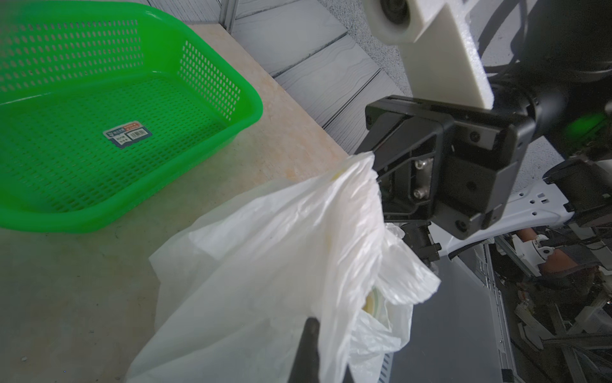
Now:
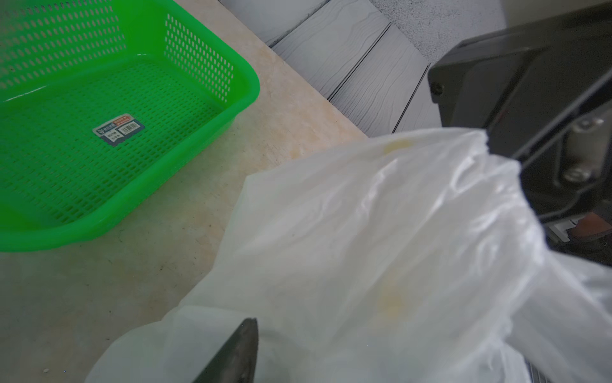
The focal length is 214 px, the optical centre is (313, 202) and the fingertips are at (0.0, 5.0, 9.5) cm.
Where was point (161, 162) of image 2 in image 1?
[164, 167]
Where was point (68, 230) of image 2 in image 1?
[64, 219]
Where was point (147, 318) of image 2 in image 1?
[134, 314]
